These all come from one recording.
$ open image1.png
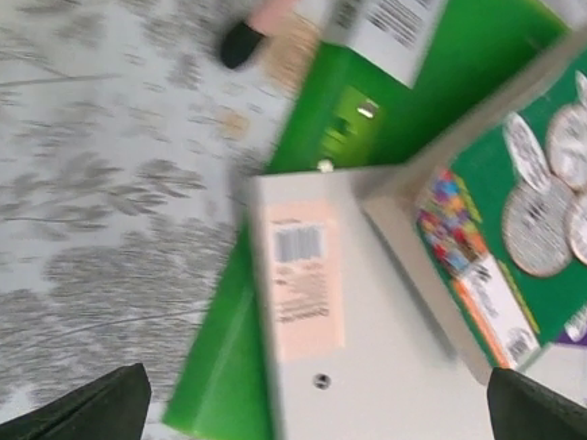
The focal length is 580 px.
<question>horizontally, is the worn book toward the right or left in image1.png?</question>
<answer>right</answer>
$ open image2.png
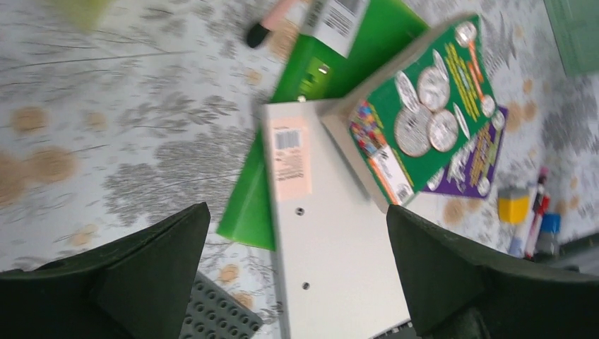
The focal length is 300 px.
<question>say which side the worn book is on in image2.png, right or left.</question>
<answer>right</answer>
